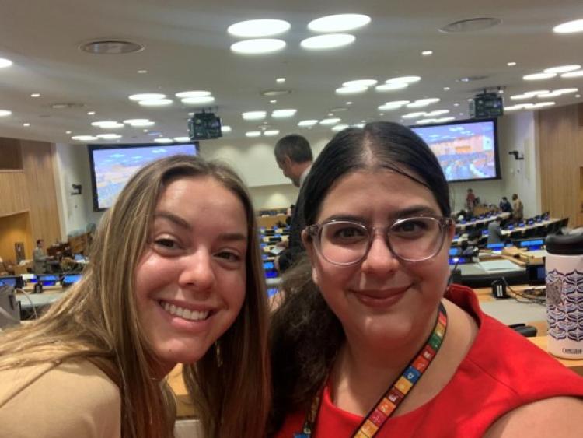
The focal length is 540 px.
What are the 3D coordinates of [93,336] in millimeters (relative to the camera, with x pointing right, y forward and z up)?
(-424, 1148, -251)

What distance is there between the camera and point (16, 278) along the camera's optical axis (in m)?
6.15

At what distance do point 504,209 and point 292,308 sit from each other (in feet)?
63.0

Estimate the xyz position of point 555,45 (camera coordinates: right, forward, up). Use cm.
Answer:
(335, 682, 220)

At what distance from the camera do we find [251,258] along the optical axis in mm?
1425

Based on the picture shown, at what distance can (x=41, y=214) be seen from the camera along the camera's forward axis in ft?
54.4

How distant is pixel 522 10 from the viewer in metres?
4.81

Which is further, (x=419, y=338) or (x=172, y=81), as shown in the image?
(x=172, y=81)

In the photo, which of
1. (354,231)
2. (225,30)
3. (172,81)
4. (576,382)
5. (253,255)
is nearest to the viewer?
(576,382)

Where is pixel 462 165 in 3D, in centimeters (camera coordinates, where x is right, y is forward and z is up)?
(677, 2119, 212)

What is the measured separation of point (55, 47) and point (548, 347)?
4.93 meters

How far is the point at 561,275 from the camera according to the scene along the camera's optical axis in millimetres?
1457

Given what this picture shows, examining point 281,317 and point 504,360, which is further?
point 281,317

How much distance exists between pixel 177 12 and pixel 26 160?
13804 mm

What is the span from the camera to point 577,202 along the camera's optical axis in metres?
17.7

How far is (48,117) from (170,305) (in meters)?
10.8

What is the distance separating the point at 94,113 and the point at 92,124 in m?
2.33

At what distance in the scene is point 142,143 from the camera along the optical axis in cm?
2008

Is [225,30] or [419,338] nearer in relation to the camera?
[419,338]

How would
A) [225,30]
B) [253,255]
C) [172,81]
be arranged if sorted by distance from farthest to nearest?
[172,81], [225,30], [253,255]

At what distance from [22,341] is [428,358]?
0.86 metres

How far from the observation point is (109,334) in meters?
1.17

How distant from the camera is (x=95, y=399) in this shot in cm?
95
